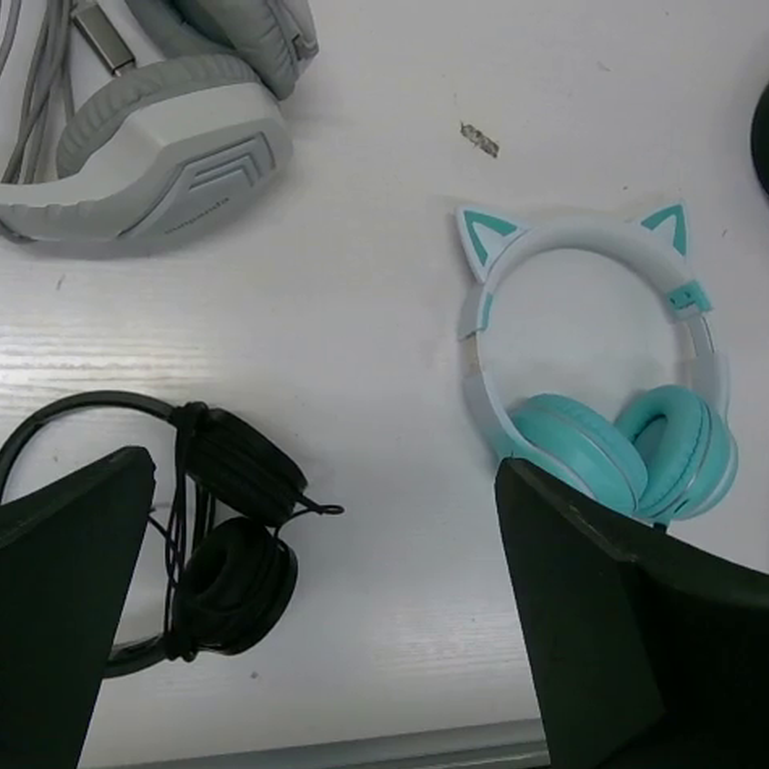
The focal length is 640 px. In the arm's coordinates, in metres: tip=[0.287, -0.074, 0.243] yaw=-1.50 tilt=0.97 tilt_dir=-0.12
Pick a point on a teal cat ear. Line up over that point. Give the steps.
Teal cat ear: pixel (667, 222)
Spot straight below the gripper: (240, 448)
Gap right in the image: about 0.285 m
Gap up in the image: about 0.150 m
Image right, in the arm's axes = (cos(yaw), sin(yaw)) = (cos(-1.50), sin(-1.50)) = (0.071, -0.997)
Image up, in the arm's axes = (-sin(yaw), cos(yaw)) = (0.997, 0.071)
Move = gap right * image right + gap up * image up = 0.285 * (0.071, -0.997) + 0.150 * (0.997, 0.071) = (0.170, -0.273) m
Target = tip + move = (0.287, -0.074) + (0.170, -0.273) = (0.457, -0.347) m
Length of the move = sqrt(0.170^2 + (-0.273)^2) = 0.322 m
Lined up before the move (within 0.02 m)? 0.322 >= 0.02, so no
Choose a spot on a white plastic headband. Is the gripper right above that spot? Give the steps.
White plastic headband: pixel (505, 243)
Spot straight below the gripper: (240, 448)
Gap right in the image: about 0.165 m
Gap up in the image: about 0.127 m
Image right, in the arm's axes = (cos(yaw), sin(yaw)) = (cos(-1.50), sin(-1.50)) = (0.071, -0.997)
Image up, in the arm's axes = (-sin(yaw), cos(yaw)) = (0.997, 0.071)
Move = gap right * image right + gap up * image up = 0.165 * (0.071, -0.997) + 0.127 * (0.997, 0.071) = (0.138, -0.155) m
Target = tip + move = (0.287, -0.074) + (0.138, -0.155) = (0.425, -0.229) m
Length of the move = sqrt(0.138^2 + (-0.155)^2) = 0.208 m
Lined up (within 0.02 m)? 0.208 >= 0.02, so no
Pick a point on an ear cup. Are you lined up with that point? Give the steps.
Ear cup: pixel (149, 84)
Spot straight below the gripper: (240, 448)
Gap right in the image: about -0.047 m
Gap up in the image: about 0.160 m
Image right, in the arm's axes = (cos(yaw), sin(yaw)) = (cos(-1.50), sin(-1.50)) = (0.071, -0.997)
Image up, in the arm's axes = (-sin(yaw), cos(yaw)) = (0.997, 0.071)
Move = gap right * image right + gap up * image up = -0.047 * (0.071, -0.997) + 0.160 * (0.997, 0.071) = (0.156, 0.058) m
Target = tip + move = (0.287, -0.074) + (0.156, 0.058) = (0.443, -0.016) m
Length of the move = sqrt(0.156^2 + 0.058^2) = 0.166 m
Lined up (within 0.02 m)? 0.166 >= 0.02, so no
